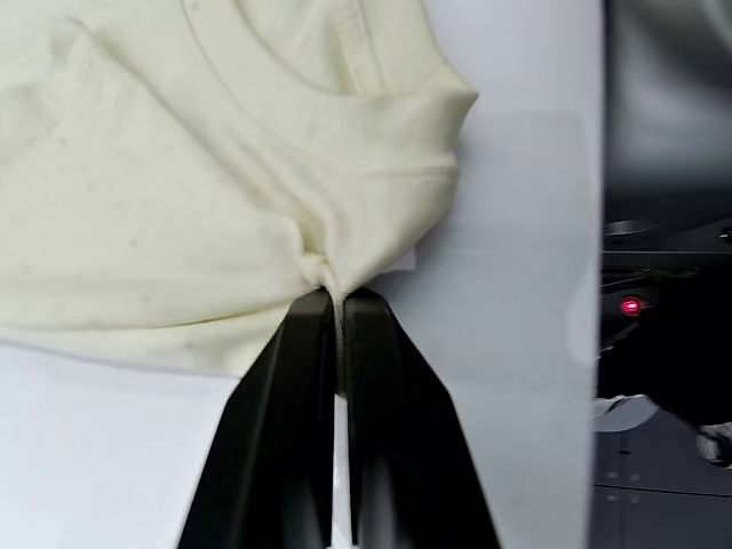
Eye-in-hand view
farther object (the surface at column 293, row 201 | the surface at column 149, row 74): The surface at column 149, row 74
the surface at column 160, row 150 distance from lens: 4.8in
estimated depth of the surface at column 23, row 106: 5.4in
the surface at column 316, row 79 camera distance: 4.1in
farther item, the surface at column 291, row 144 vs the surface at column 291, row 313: The surface at column 291, row 144
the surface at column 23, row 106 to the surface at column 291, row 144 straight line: 5.0in
